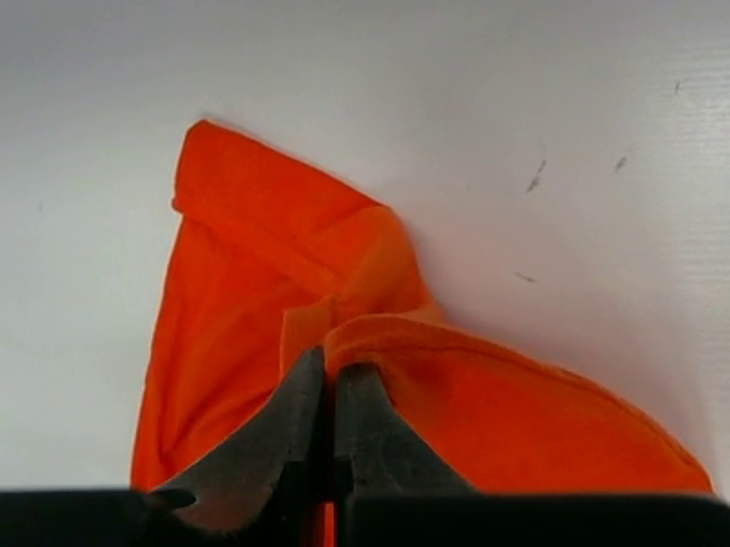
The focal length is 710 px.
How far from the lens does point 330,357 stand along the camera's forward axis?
0.134 metres

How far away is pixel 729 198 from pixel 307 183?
0.234m

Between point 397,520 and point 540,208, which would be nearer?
point 397,520

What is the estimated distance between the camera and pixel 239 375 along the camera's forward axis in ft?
1.569

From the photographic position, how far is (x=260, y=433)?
96 millimetres

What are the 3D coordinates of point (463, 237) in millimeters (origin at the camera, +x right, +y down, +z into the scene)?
(56, -20, 403)

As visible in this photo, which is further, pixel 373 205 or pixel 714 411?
pixel 373 205

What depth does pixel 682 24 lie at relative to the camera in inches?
13.56

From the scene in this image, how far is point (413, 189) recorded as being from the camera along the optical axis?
41.5 centimetres

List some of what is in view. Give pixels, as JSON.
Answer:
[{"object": "orange hem", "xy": [538, 425]}]

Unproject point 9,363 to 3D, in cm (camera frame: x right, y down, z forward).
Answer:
(-29.9, 7.5, 59.2)

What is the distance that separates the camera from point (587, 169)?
370 mm

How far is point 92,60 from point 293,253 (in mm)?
228

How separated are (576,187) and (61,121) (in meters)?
0.389

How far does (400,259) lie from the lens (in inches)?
16.14

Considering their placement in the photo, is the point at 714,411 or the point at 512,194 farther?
the point at 512,194

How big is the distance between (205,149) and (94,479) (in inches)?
11.10

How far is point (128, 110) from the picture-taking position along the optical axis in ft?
1.671
